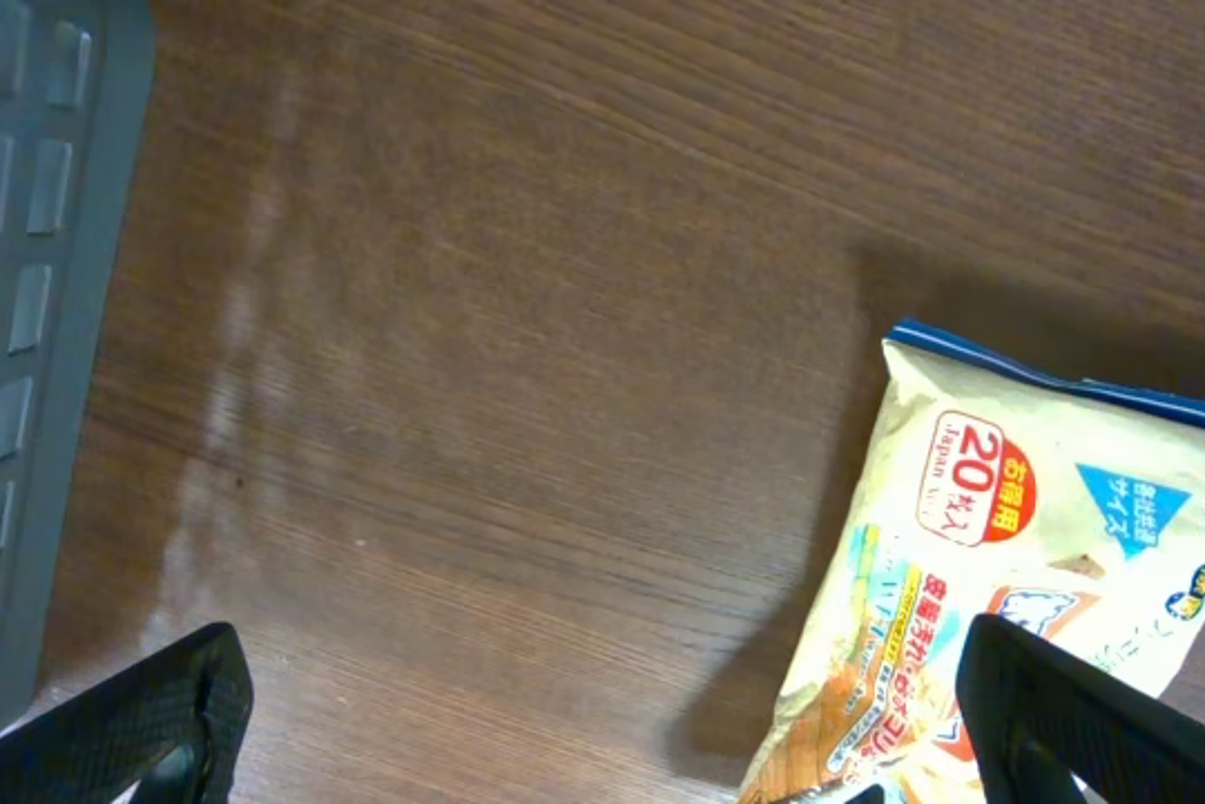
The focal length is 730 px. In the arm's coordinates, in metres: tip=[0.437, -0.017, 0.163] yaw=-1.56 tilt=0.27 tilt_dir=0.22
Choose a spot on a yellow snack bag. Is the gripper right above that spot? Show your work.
Yellow snack bag: pixel (1061, 501)
Spot straight below the gripper: (633, 407)
Offset right in the picture ≈ 0.129 m
Offset up in the picture ≈ -0.016 m
Picture right, in the arm's axes = (cos(yaw), sin(yaw)) = (cos(-1.56), sin(-1.56)) = (0.011, -1.000)
Picture up, in the arm's axes = (-sin(yaw), cos(yaw)) = (1.000, 0.011)
Move = offset right × picture right + offset up × picture up = 0.129 × (0.011, -1.000) + (-0.016) × (1.000, 0.011) = (-0.015, -0.129) m
New position = tip + move = (0.437, -0.017) + (-0.015, -0.129) = (0.422, -0.146) m
Distance to move = √((-0.015)² + (-0.129)²) = 0.130 m
Lined up (within 0.02 m)? 0.130 ≥ 0.02, so no
